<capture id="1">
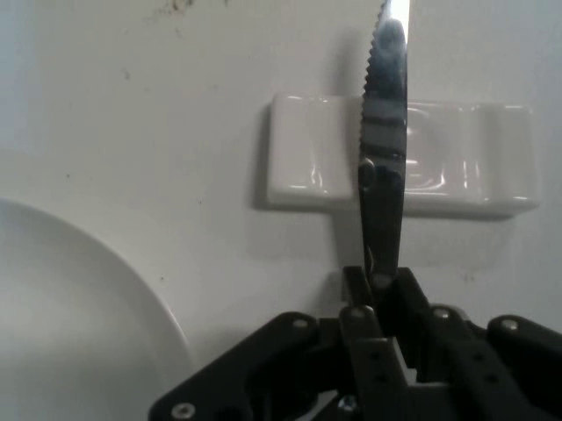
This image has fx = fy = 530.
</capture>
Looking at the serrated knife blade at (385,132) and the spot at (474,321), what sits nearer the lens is the serrated knife blade at (385,132).
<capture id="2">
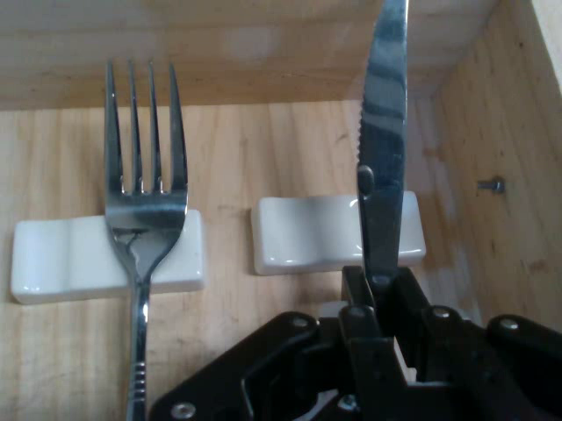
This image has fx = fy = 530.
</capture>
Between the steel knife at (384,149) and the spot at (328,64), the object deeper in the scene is the spot at (328,64).
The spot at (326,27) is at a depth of 9 inches.
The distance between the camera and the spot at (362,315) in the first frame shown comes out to 5 inches.
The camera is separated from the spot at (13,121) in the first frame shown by 8 inches.
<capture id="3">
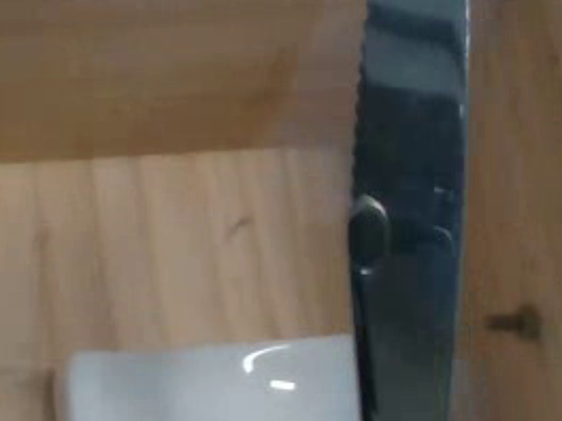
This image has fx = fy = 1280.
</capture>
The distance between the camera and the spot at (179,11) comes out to 11 inches.
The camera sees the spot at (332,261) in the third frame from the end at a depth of 8 inches.
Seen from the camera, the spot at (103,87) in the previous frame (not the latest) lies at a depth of 10 inches.
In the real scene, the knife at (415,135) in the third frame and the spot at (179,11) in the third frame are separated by 5 inches, point to point.
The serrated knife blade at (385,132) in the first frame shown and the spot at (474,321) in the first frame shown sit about 3 inches from each other.
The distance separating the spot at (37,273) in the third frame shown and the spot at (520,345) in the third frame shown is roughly 5 inches.
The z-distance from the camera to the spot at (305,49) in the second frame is 9 inches.
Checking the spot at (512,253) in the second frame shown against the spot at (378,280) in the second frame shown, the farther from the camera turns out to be the spot at (512,253) in the second frame shown.
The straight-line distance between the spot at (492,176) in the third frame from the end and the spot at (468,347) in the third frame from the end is 4 inches.
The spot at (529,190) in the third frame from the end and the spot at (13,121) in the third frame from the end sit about 8 inches from each other.
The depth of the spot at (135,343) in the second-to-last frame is 9 inches.
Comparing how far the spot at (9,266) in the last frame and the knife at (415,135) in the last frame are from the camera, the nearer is the knife at (415,135) in the last frame.
